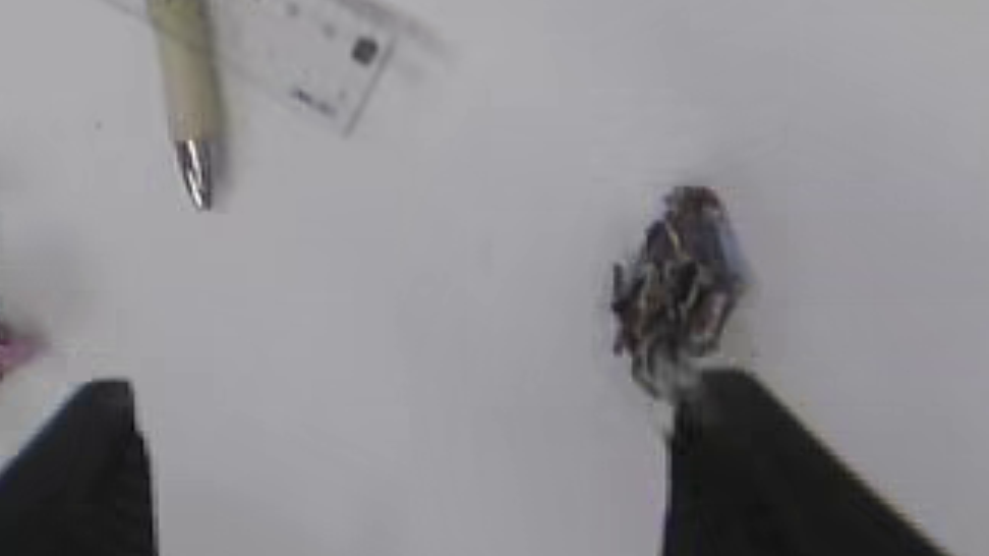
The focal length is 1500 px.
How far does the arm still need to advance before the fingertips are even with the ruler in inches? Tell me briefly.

It's 8.0 in.

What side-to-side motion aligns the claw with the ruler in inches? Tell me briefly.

It's 0.7 in left.

